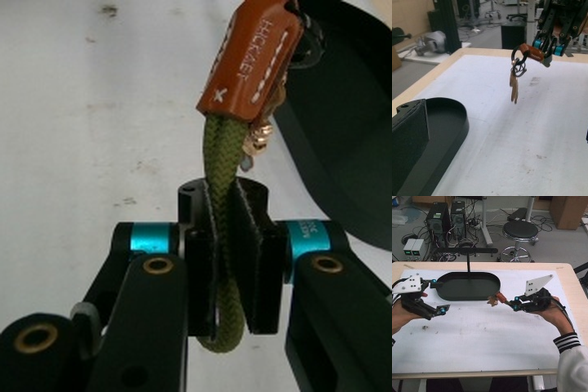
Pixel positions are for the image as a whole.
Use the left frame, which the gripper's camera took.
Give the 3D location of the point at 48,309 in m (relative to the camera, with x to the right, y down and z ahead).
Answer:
(-0.088, 0.068, 0.209)

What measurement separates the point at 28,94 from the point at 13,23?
104mm

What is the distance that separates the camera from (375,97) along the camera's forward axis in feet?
1.193

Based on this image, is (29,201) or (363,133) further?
(363,133)

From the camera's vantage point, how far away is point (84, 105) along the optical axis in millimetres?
299

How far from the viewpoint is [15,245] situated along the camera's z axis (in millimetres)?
226

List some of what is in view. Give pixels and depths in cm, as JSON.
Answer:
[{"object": "keychain", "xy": [252, 57], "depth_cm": 8.2}]

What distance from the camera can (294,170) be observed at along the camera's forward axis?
296 mm

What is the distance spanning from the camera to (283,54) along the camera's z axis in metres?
0.083

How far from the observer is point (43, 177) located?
0.256m

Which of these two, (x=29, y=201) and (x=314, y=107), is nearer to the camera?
(x=29, y=201)

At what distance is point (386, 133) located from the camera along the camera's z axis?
0.338 metres

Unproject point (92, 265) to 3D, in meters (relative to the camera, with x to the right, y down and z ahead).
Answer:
(-0.067, 0.045, 0.227)

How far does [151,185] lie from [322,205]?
0.132m

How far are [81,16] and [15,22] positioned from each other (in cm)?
6.4

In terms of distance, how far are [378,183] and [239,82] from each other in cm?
26.2

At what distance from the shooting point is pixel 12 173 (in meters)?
0.254

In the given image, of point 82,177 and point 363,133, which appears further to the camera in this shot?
point 363,133
